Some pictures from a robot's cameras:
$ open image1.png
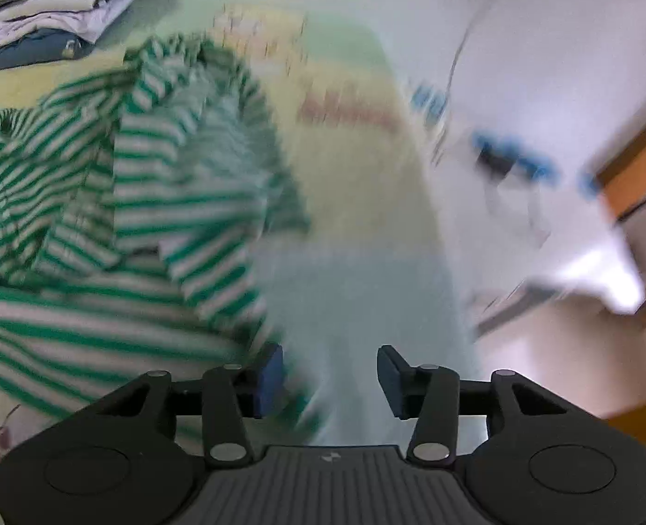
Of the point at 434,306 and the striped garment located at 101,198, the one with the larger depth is the point at 434,306.
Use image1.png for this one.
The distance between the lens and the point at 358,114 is 383 mm.
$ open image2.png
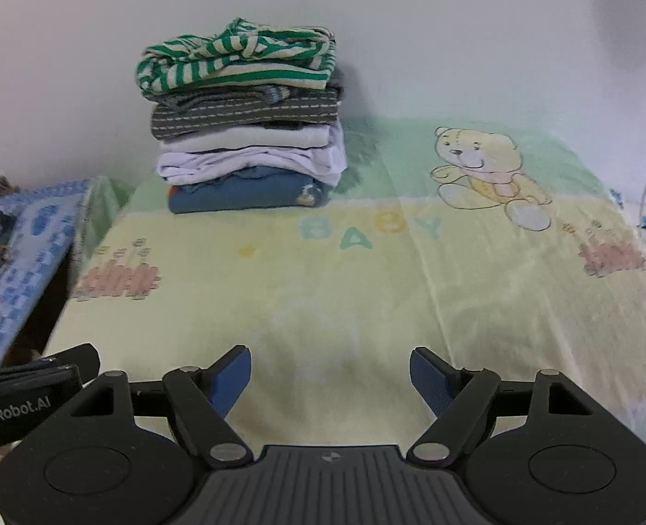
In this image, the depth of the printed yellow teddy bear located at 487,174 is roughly 455 mm.
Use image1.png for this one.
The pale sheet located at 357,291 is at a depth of 262 mm.
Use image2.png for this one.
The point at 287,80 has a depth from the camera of 321 mm.
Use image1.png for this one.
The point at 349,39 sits 498 mm from the camera.
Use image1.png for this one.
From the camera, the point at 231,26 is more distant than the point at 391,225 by 134 mm.
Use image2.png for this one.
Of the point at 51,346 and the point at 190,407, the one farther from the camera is the point at 51,346.
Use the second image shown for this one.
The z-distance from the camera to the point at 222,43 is 296 mm.
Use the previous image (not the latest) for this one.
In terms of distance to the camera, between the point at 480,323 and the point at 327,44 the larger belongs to the point at 480,323.
